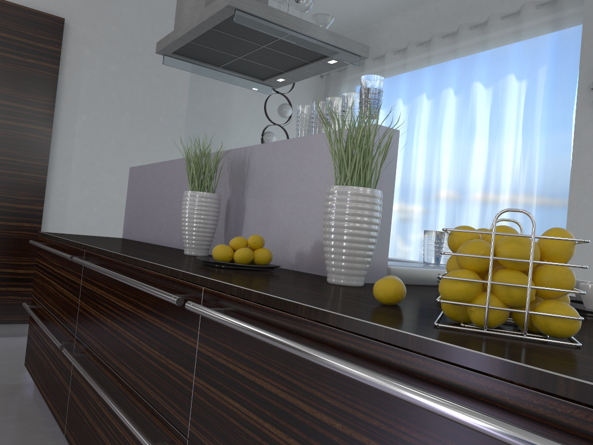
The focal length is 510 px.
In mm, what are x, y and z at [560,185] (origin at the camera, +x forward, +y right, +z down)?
(3971, 2039, -289)

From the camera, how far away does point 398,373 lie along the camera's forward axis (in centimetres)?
66

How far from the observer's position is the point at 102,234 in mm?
4310

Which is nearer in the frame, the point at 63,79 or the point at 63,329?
the point at 63,329

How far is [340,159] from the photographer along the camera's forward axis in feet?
4.24

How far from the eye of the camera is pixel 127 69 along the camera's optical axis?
4.38 m

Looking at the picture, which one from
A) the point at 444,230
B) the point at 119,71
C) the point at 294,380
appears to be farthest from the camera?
the point at 119,71

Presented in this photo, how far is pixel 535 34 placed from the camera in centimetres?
427

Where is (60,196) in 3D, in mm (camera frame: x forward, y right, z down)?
(4113, -1890, -206)

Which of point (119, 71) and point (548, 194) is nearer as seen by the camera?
point (548, 194)

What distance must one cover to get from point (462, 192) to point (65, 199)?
3.44 metres

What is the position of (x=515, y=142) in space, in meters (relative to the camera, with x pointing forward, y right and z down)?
(4.29, 1.83, -0.67)

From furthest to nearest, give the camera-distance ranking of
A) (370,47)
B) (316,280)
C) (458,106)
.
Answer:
(370,47)
(458,106)
(316,280)

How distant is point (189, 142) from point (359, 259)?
4.68 meters

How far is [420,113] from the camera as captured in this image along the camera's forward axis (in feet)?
17.3

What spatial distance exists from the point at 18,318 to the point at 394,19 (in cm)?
477

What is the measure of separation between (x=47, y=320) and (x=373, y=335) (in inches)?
89.5

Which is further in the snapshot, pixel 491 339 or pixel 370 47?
pixel 370 47

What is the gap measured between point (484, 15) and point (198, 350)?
4698mm

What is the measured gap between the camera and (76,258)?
196 cm

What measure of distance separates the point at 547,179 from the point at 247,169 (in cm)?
298

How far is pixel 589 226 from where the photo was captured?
12.1 feet

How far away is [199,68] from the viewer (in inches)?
133
